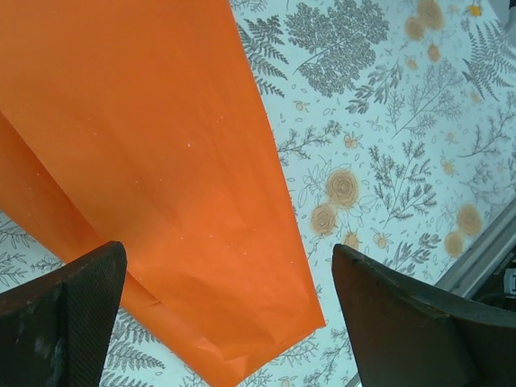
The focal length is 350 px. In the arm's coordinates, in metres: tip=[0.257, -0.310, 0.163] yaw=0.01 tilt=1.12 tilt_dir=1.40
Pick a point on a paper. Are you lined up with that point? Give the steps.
Paper: at (148, 142)
Going straight down, the gripper lands at: (177, 263)
Gap right in the image ~ -0.024 m
Gap up in the image ~ 0.083 m
Image right, in the arm's axes = (cos(yaw), sin(yaw)) = (cos(0.01), sin(0.01)) = (1.000, 0.010)
Image up, in the arm's axes = (-sin(yaw), cos(yaw)) = (-0.010, 1.000)
Move = gap right * image right + gap up * image up = -0.024 * (1.000, 0.010) + 0.083 * (-0.010, 1.000) = (-0.025, 0.083) m
New position = tip + move = (0.257, -0.310) + (-0.025, 0.083) = (0.232, -0.227) m
Length of the move = sqrt((-0.025)**2 + 0.083**2) = 0.087 m
Lined up (within 0.02 m)? 0.087 >= 0.02, so no
